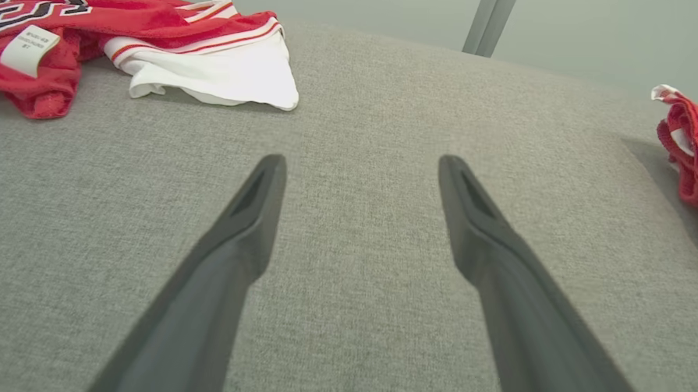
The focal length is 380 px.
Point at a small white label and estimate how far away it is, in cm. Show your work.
Position in the image: (33, 44)
Edges: (15, 70), (41, 28)
Apparent size = sqrt((41 - 15)^2 + (70 - 28)^2) = 49 px
True size: about 2.9 cm
Distance from the camera = focal length * true size / apparent size = 380 * 2.9 / 49 = 22.5 cm
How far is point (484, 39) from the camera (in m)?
0.704
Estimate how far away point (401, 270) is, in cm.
19.6
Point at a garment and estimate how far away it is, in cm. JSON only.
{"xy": [203, 49], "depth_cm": 30.8}
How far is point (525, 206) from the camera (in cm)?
24.6
